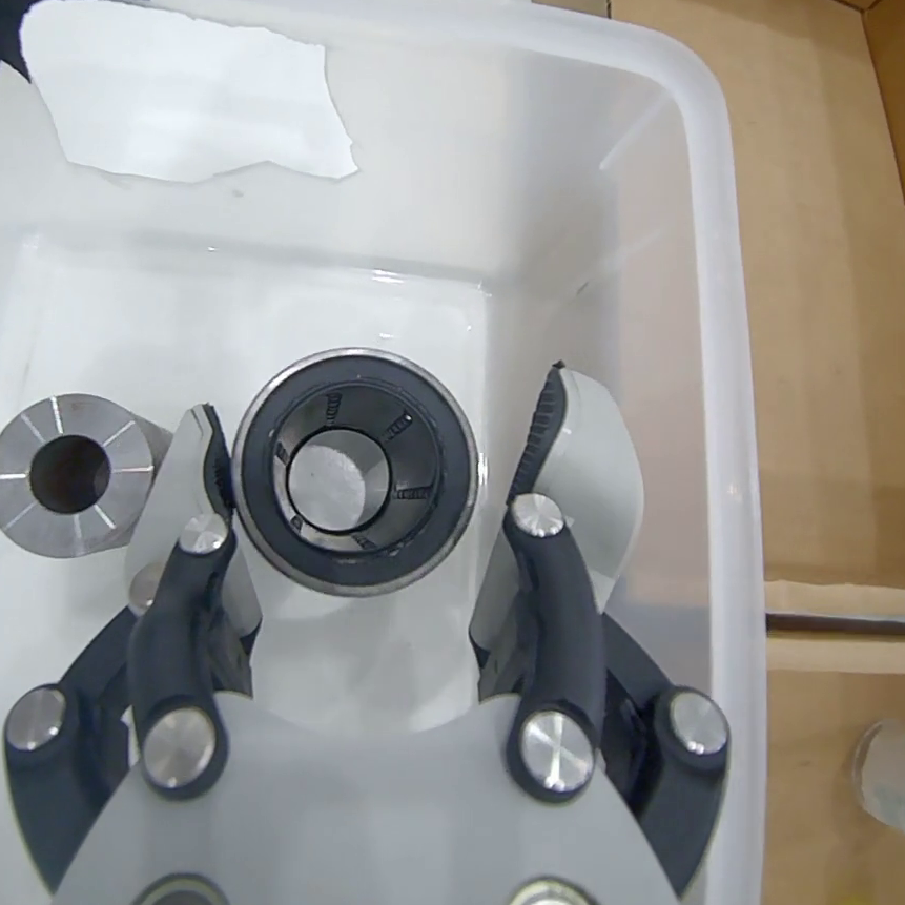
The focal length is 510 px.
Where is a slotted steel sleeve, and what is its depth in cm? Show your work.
Location: (63, 471)
Edges: (37, 553), (99, 397)
Apparent size = √((99 - 37)² + (553 - 397)²) = 168 px
Physical size ≈ 3.8 cm
Distance from the camera = focal length × physical size / apparent size = 510 × 3.8 / 168 = 11.5 cm
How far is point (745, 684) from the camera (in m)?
0.080
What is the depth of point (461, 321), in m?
0.190
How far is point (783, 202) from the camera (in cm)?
21.9
